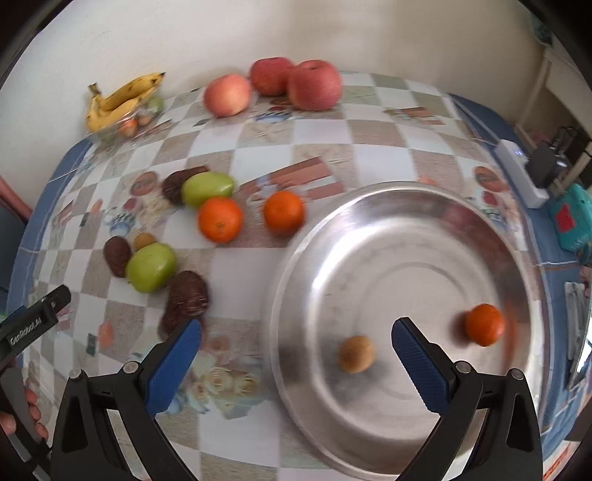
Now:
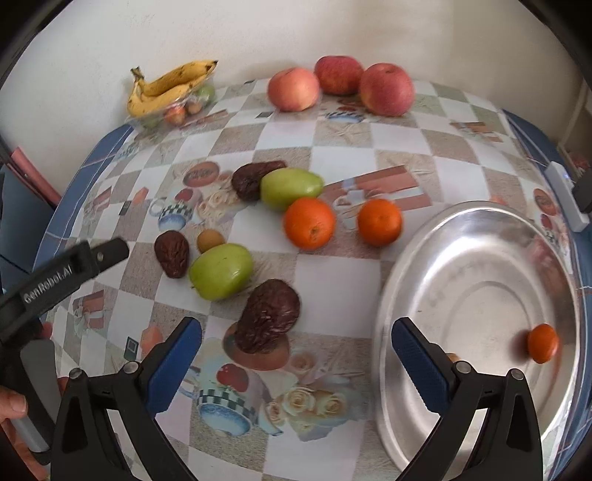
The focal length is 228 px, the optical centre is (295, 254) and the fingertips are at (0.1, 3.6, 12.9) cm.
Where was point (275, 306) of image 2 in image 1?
[185, 293]
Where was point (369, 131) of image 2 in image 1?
[292, 128]
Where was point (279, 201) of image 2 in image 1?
[197, 202]
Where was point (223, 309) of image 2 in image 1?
[157, 301]
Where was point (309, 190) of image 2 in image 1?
[221, 190]
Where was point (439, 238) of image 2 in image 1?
[341, 222]
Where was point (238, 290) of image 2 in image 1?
[165, 283]
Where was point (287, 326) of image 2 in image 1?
[199, 311]
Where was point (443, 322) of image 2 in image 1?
[354, 305]
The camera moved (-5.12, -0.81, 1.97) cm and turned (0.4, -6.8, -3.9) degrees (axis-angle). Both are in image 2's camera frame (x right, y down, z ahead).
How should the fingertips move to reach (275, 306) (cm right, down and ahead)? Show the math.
Same point in image 1: (185, 293)
Lens distortion: too large to triangulate
Depth by eye ~ 14.0 cm
Right of the camera = (x - centre x) * depth / focal length = (275 - 295) * 14.0 / 228 = -1.2 cm
Down from the camera = (y - centre y) * depth / focal length = (306 - 254) * 14.0 / 228 = 3.2 cm
From the fingertips = (right, down, depth) - fingertips = (-1.2, 3.2, 14.0) - (0.1, 3.6, 12.9) = (-1.3, -0.4, 1.1) cm
Is that point where the fingertips would close? maybe
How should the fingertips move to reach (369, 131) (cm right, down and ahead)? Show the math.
Same point in image 1: (292, 128)
Lens distortion: too large to triangulate
Depth by eye ~ 23.0 cm
Right of the camera ~ 8.8 cm
Down from the camera ~ -14.5 cm
From the fingertips = (right, down, depth) - fingertips = (8.8, -14.5, 23.0) - (0.1, 3.6, 12.9) = (8.7, -18.1, 10.1) cm
Is that point where the fingertips would close? no
